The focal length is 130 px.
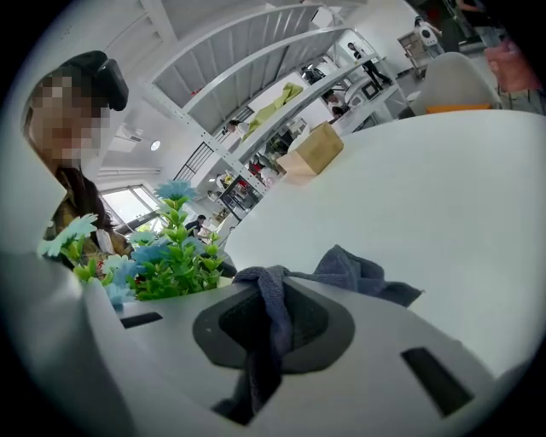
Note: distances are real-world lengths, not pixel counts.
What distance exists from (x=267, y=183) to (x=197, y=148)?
7.426m

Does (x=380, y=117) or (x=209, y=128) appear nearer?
(x=209, y=128)

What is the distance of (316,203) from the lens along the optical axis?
0.241 metres

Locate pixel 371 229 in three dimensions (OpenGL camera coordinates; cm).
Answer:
(10.5, -1.6, -12.6)

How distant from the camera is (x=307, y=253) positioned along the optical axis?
178mm

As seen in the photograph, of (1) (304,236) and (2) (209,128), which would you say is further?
(2) (209,128)

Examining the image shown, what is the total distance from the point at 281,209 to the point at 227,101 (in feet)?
3.647

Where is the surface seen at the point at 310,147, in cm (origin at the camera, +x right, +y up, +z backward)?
(7.7, 16.1, -28.0)

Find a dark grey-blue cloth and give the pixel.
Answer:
(277, 310)

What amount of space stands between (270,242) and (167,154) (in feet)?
27.913

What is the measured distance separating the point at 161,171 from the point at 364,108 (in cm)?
883.1

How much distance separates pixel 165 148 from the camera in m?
5.154

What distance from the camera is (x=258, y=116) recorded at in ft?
2.664

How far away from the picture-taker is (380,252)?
10.4 centimetres

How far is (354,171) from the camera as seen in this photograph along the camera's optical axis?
0.691ft

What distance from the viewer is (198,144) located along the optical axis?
5771 mm

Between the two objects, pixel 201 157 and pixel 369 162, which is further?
pixel 201 157

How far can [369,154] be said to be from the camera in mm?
202
